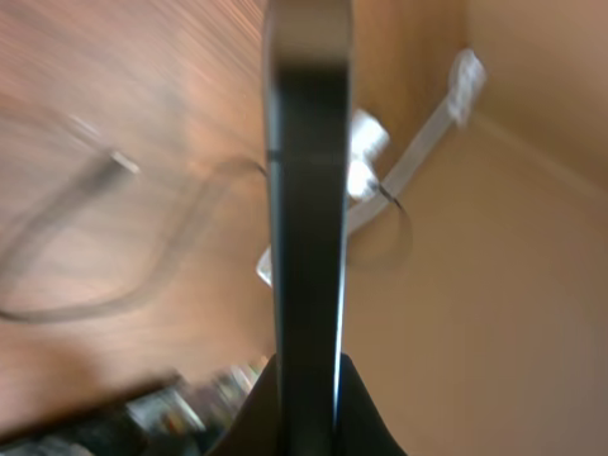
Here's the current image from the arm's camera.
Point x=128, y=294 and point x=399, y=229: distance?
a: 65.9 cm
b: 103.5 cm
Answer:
a
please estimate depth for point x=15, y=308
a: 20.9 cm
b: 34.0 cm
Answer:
b
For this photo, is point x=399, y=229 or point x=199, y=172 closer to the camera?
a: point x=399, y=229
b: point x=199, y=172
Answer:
b
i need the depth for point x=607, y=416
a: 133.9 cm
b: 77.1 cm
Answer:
b
